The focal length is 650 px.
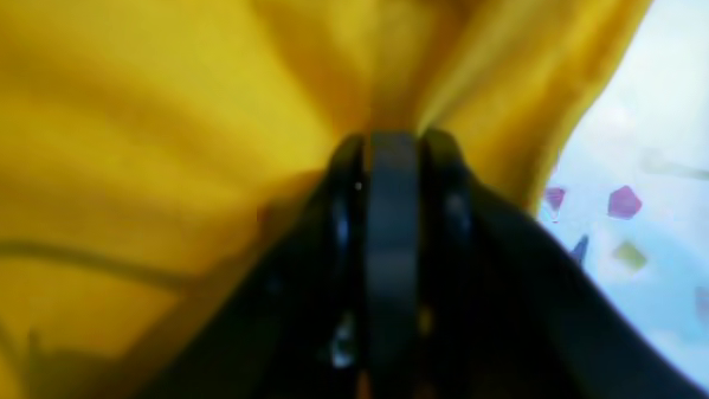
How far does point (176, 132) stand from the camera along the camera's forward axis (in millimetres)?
122

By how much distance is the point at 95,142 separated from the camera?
4.76 inches

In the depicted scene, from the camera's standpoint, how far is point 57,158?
0.120m

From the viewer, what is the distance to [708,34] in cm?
16.7

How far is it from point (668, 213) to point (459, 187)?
0.096 metres

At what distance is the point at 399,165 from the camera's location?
102mm

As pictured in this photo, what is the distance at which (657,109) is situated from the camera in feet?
0.543

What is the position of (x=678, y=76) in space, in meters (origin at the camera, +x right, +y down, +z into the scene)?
(0.087, -0.033, 0.166)

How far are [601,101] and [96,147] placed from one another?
120 millimetres

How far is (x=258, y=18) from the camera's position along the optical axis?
0.422ft

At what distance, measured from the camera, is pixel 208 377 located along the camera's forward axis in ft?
0.222

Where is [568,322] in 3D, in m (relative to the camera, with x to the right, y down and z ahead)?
(0.024, 0.014, 0.070)

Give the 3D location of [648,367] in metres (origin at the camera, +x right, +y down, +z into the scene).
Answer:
(0.029, 0.017, 0.063)

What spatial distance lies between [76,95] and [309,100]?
42 millimetres

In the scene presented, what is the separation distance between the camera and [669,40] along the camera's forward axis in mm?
166
